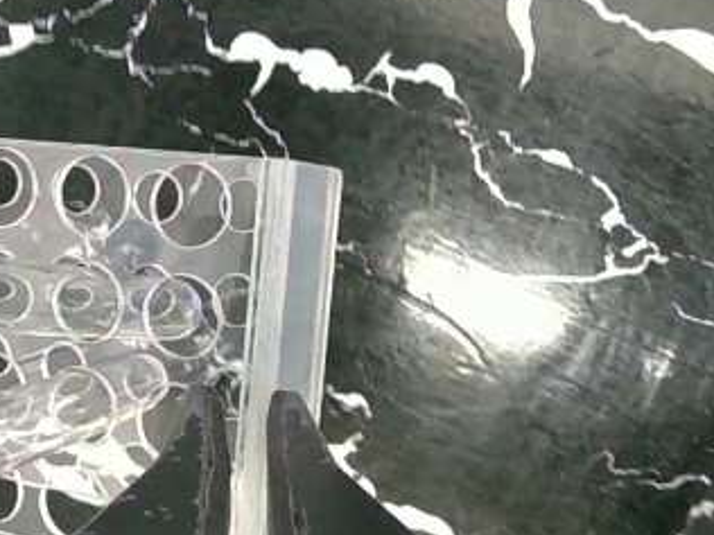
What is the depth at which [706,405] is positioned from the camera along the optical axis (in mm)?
215

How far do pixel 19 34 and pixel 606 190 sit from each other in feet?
0.46

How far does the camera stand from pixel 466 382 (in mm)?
212

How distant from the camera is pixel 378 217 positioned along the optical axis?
0.21 metres

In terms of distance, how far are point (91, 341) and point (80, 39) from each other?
7.4 centimetres

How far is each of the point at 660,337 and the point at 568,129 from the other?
0.173 feet

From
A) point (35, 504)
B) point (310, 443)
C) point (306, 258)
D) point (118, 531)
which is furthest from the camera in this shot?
point (35, 504)

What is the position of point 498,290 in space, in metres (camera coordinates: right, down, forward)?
(0.032, 0.005, 0.211)

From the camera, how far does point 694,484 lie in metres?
0.22

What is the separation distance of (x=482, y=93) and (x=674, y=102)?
4.3cm

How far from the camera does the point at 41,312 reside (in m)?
0.18

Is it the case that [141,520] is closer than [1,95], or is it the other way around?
[141,520]

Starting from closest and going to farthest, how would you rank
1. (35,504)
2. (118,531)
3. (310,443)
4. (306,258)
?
(118,531) → (310,443) → (306,258) → (35,504)

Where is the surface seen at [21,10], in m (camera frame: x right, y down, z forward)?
(-0.079, -0.061, 0.202)

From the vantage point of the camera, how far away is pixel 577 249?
0.691 feet

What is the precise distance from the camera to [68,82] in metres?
0.20

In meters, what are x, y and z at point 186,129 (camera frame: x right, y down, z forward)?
(-0.040, -0.032, 0.206)

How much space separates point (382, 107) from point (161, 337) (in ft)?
0.24

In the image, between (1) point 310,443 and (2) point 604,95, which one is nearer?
(1) point 310,443

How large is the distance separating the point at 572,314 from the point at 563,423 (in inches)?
1.02

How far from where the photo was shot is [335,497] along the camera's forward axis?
0.319ft

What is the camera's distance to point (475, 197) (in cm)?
20.9
